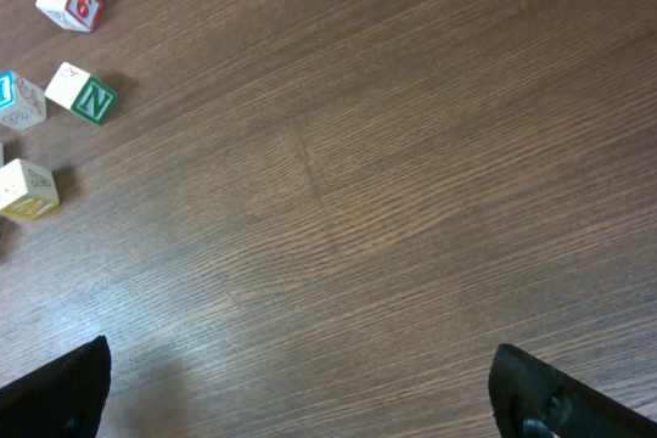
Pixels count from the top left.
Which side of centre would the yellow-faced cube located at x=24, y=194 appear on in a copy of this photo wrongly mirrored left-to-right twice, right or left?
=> left
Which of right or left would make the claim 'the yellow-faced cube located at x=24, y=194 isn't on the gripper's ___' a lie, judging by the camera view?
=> left
